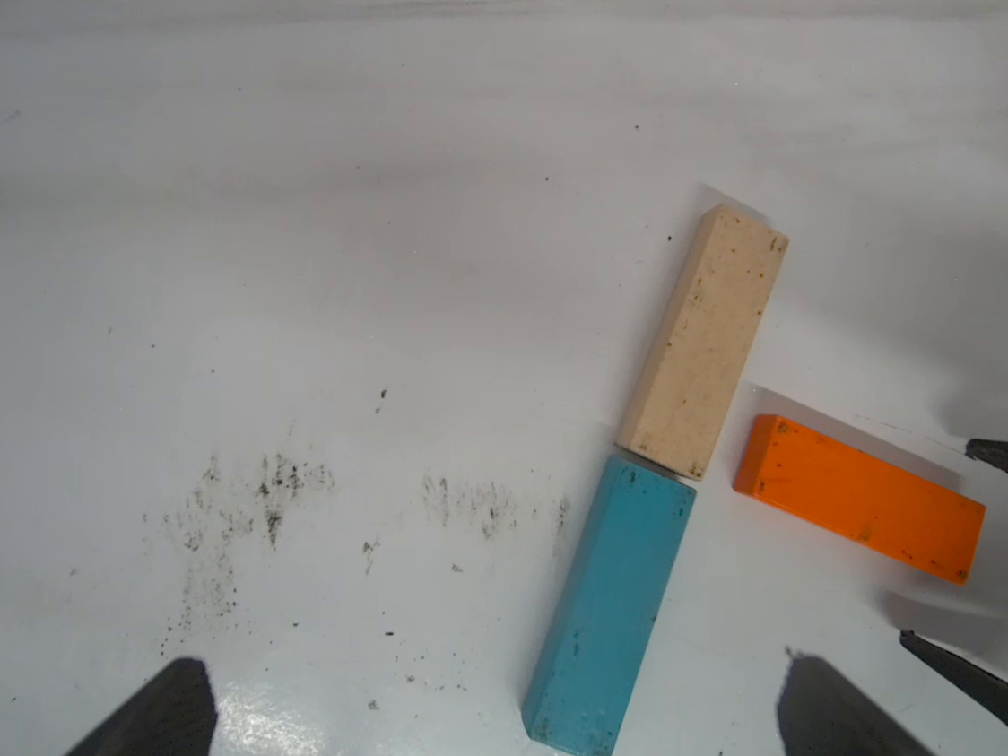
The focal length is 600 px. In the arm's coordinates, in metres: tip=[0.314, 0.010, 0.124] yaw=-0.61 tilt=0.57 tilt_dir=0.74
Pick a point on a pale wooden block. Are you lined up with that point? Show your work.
Pale wooden block: pixel (672, 425)
Going straight down, the gripper lands at: (455, 542)
Gap right in the image ~ 0.073 m
Gap up in the image ~ 0.037 m
Image right, in the arm's axes = (cos(yaw), sin(yaw)) = (cos(-0.61), sin(-0.61)) = (0.820, -0.573)
Image up, in the arm's axes = (-sin(yaw), cos(yaw)) = (0.573, 0.820)
Move = gap right * image right + gap up * image up = 0.073 * (0.820, -0.573) + 0.037 * (0.573, 0.820) = (0.081, -0.011) m
New position = tip + move = (0.314, 0.010) + (0.081, -0.011) = (0.395, -0.001) m
Length of the move = sqrt(0.081**2 + (-0.011)**2) = 0.082 m
Lined up (within 0.02 m)? 0.082 >= 0.02, so no
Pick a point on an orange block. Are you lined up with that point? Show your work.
Orange block: pixel (815, 477)
Going straight down, the gripper lands at: (455, 542)
Gap right in the image ~ 0.126 m
Gap up in the image ~ 0.019 m
Image right, in the arm's axes = (cos(yaw), sin(yaw)) = (cos(-0.61), sin(-0.61)) = (0.820, -0.573)
Image up, in the arm's axes = (-sin(yaw), cos(yaw)) = (0.573, 0.820)
Move = gap right * image right + gap up * image up = 0.126 * (0.820, -0.573) + 0.019 * (0.573, 0.820) = (0.114, -0.057) m
New position = tip + move = (0.314, 0.010) + (0.114, -0.057) = (0.428, -0.047) m
Length of the move = sqrt(0.114**2 + (-0.057)**2) = 0.127 m
Lined up (within 0.02 m)? 0.127 >= 0.02, so no
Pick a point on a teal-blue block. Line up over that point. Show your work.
Teal-blue block: pixel (636, 522)
Going straight down, the gripper lands at: (455, 542)
Gap right in the image ~ 0.060 m
Gap up in the image ~ 0.007 m
Image right, in the arm's axes = (cos(yaw), sin(yaw)) = (cos(-0.61), sin(-0.61)) = (0.820, -0.573)
Image up, in the arm's axes = (-sin(yaw), cos(yaw)) = (0.573, 0.820)
Move = gap right * image right + gap up * image up = 0.060 * (0.820, -0.573) + 0.007 * (0.573, 0.820) = (0.053, -0.029) m
New position = tip + move = (0.314, 0.010) + (0.053, -0.029) = (0.367, -0.019) m
Length of the move = sqrt(0.053**2 + (-0.029)**2) = 0.060 m
Already lined up (within 0.02 m)? 0.060 >= 0.02, so no
